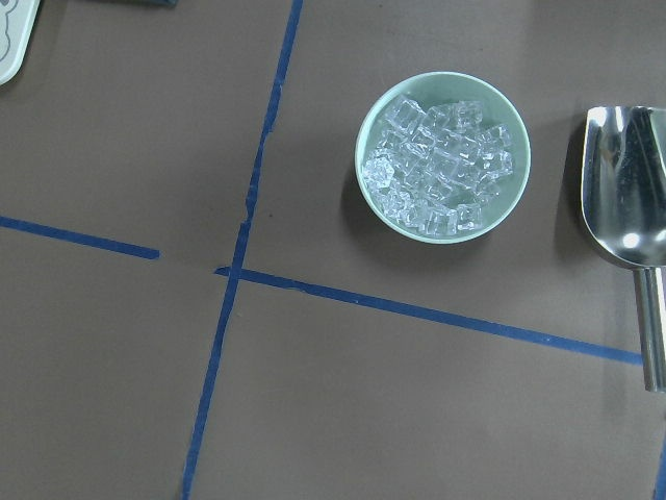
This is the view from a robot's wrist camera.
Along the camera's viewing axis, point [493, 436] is 0.419m out.
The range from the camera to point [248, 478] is 0.429m.
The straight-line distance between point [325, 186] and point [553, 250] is 0.209m.
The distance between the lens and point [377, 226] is 0.433m.
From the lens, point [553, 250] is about 0.423m away.
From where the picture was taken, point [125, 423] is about 0.437m away.
